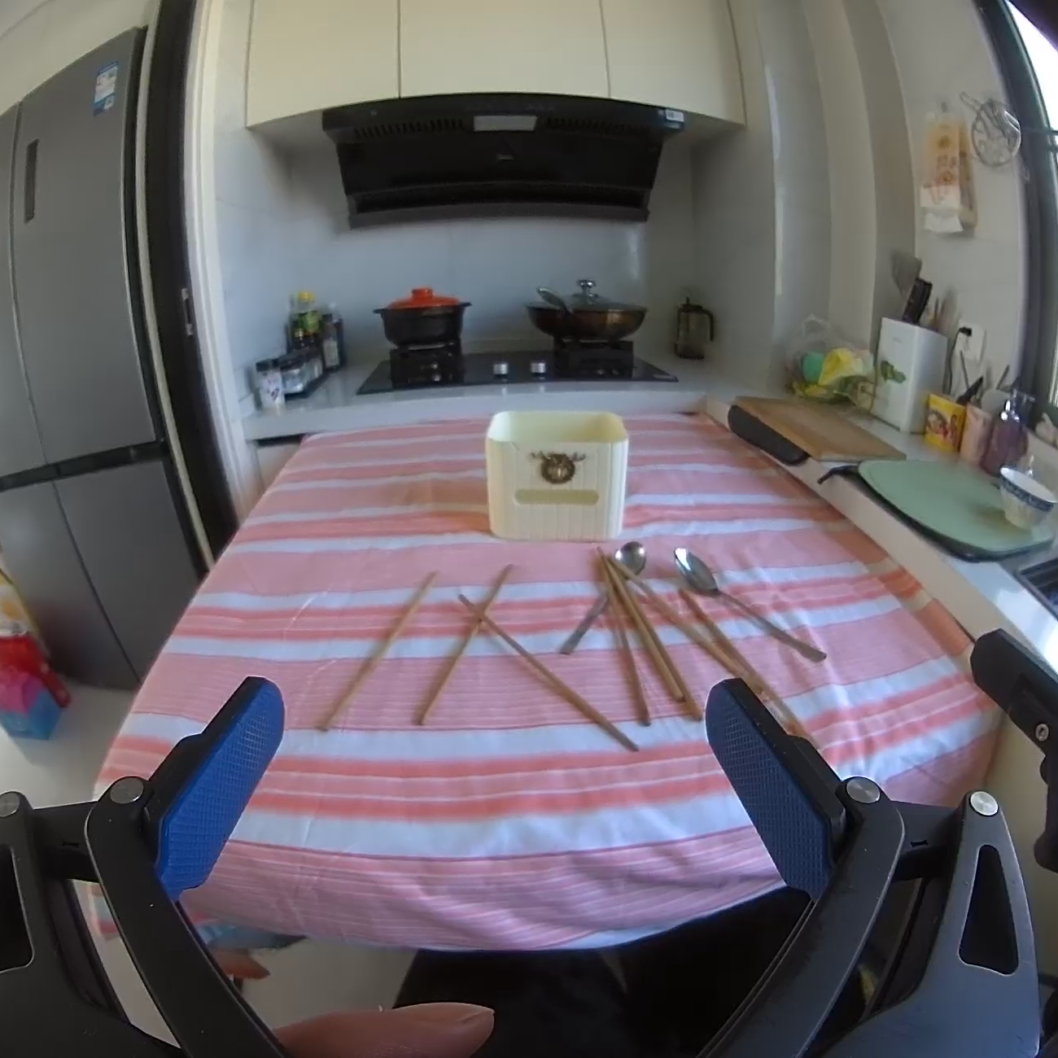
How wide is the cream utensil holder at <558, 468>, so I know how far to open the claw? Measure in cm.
approx. 15.8cm

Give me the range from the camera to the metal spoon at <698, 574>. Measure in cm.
approx. 49.9cm

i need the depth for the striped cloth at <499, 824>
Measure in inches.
approx. 11.2in

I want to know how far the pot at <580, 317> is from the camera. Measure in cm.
approx. 109.8cm

